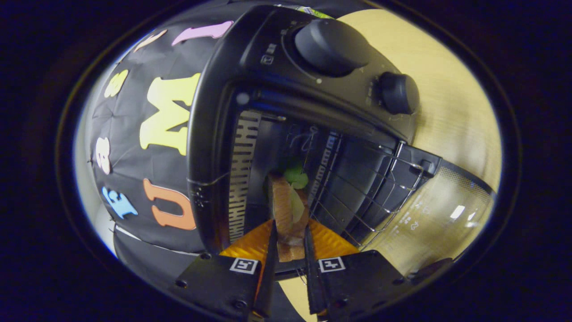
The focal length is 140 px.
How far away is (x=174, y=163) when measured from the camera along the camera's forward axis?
1.364 feet

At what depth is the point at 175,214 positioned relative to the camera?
46.8cm

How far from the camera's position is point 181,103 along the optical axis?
1.200ft

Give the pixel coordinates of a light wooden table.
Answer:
(452, 102)

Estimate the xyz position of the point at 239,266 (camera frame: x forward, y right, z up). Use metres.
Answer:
(0.054, -0.027, -0.063)

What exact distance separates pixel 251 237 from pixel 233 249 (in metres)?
0.02

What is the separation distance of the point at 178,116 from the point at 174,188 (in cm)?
33.2

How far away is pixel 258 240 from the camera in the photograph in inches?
3.71

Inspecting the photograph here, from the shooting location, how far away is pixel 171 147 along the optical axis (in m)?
0.40

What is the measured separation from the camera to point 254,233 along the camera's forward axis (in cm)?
10.4

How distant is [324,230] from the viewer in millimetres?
109

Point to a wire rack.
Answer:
(371, 188)

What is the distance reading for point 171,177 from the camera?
0.42 m

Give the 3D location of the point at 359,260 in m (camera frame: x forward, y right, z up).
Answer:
(0.056, 0.040, -0.064)

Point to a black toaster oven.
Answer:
[223,80]
